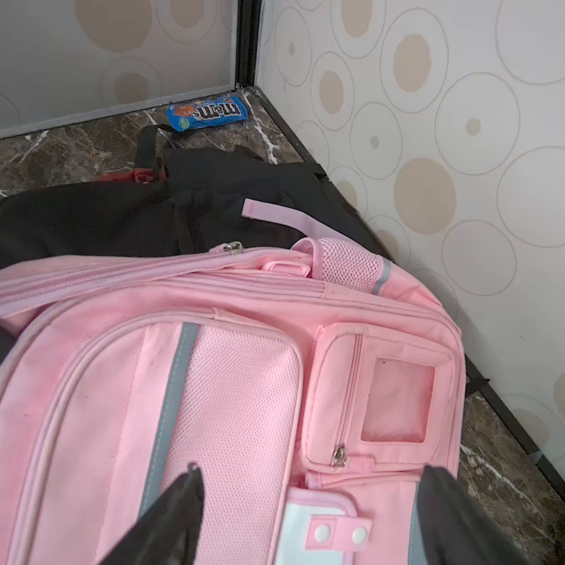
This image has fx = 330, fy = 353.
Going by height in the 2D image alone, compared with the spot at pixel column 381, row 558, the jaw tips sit higher.
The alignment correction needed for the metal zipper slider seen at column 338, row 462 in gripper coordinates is 1.9 centimeters right and 13.4 centimeters down.
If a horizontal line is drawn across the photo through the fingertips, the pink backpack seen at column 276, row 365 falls above it.
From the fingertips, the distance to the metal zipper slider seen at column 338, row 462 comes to 17.7 centimeters.
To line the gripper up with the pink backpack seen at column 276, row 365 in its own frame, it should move 2.6 centimeters left and 5.4 centimeters down.
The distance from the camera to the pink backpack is 22.9 centimeters.
